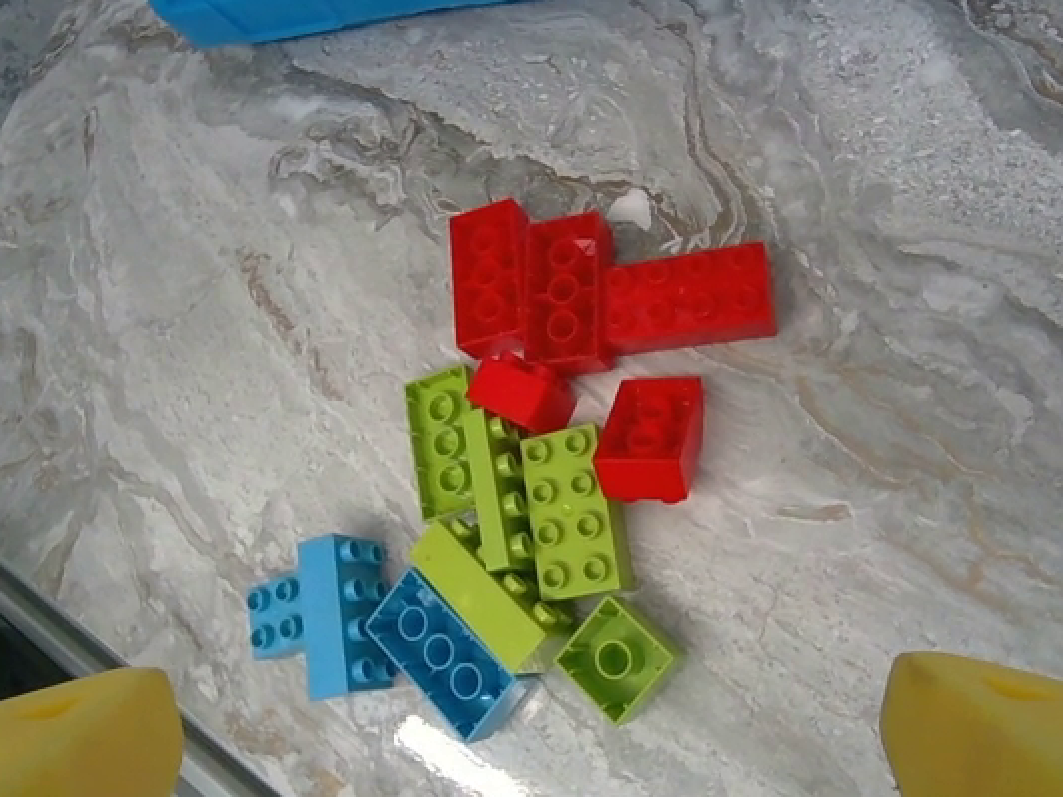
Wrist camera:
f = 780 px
Operator: In an unmirrored copy of the camera image, which side of the small green brick at 579,525 would the blue brick at 419,629 appear on: left or right?
Robot: Left.
Operator: If I drag the small green brick at 579,525 straight toward the blue brick at 419,629, which way does it move in the image, left or right?
Robot: Left.
